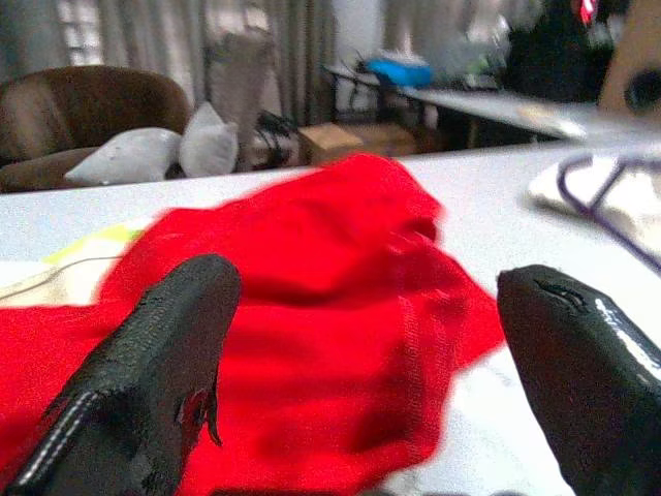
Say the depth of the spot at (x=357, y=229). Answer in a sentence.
That's 16.3cm.
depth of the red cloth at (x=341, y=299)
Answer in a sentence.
That's 15.2cm.
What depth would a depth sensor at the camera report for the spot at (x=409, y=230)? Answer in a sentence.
The camera is 15.9cm from the spot at (x=409, y=230).
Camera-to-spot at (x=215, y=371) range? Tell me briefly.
8.9cm.
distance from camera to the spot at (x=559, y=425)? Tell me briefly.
7.8cm.
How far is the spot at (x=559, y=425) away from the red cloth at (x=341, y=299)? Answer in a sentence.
I'd say 8.5cm.
